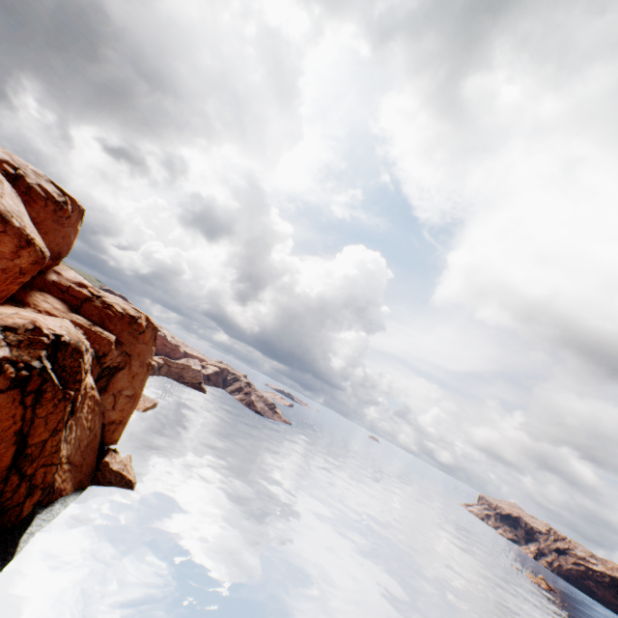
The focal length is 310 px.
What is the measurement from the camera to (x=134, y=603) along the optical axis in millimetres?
25078

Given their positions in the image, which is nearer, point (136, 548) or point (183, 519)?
point (136, 548)

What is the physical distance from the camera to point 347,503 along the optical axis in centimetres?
7775

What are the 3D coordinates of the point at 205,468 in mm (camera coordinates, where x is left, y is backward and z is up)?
(18729, -55750, -28833)

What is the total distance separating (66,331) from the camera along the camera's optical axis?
95.7 feet

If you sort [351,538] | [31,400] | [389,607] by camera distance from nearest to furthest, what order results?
[31,400] < [389,607] < [351,538]

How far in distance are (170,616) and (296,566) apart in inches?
806

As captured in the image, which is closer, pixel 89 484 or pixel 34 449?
pixel 34 449

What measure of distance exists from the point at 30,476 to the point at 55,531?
627 cm

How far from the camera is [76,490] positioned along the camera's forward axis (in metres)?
33.8

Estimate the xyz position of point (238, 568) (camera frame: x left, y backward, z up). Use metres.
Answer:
(7.97, -35.19, -29.52)

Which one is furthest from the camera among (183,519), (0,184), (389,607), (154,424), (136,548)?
(154,424)

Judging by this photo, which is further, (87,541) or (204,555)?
(204,555)

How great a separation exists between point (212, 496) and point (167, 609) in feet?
72.5

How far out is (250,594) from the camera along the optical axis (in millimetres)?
32250

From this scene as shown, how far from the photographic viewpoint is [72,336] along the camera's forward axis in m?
29.3

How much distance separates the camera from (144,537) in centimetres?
3238

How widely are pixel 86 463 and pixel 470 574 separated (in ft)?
286

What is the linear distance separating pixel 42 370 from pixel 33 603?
629 inches

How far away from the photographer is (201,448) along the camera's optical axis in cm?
6400

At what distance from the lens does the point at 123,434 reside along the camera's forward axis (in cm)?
5256

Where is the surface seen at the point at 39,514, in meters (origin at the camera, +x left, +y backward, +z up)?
(24.70, -28.28, -18.78)

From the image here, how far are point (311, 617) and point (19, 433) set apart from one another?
34.2 metres
